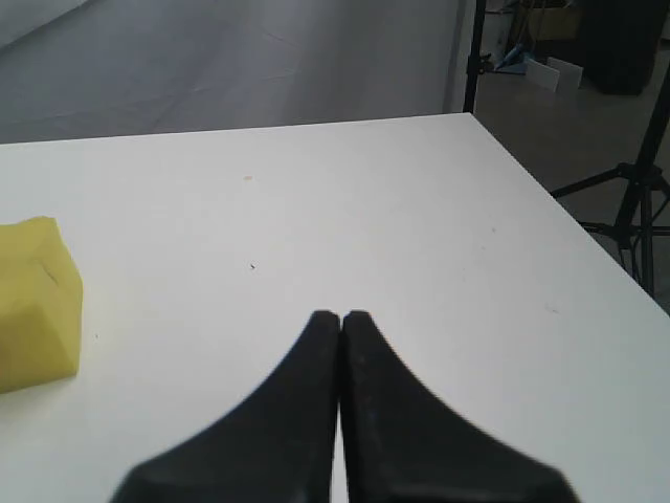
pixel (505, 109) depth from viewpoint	103.6 inches
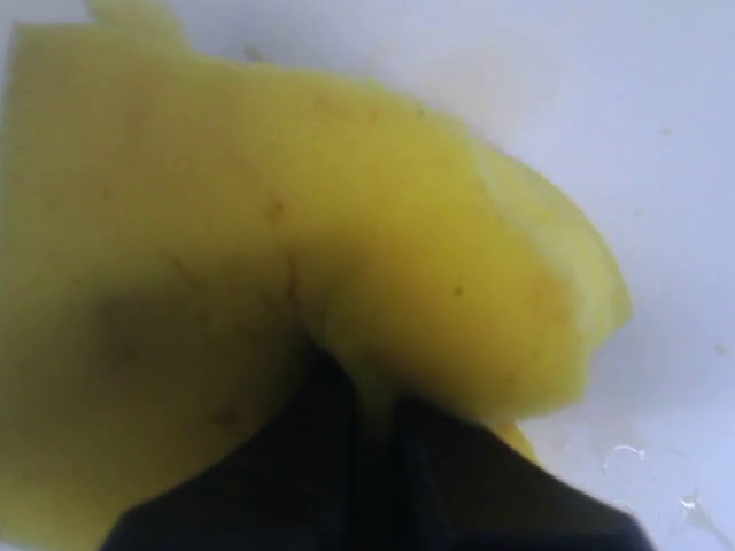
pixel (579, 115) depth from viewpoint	5.0 inches
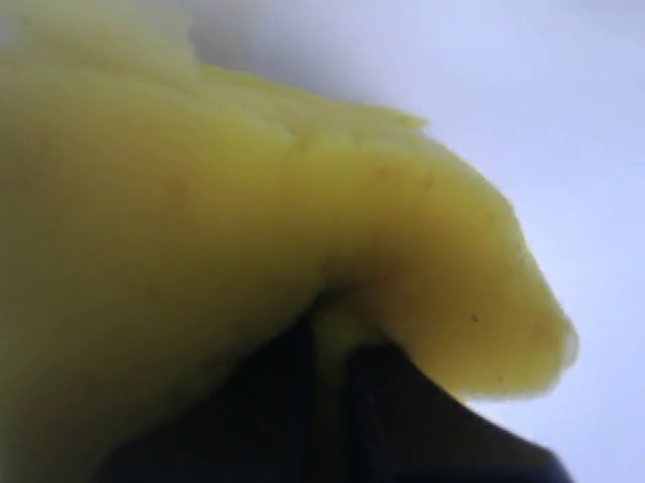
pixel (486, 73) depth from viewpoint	5.0 inches
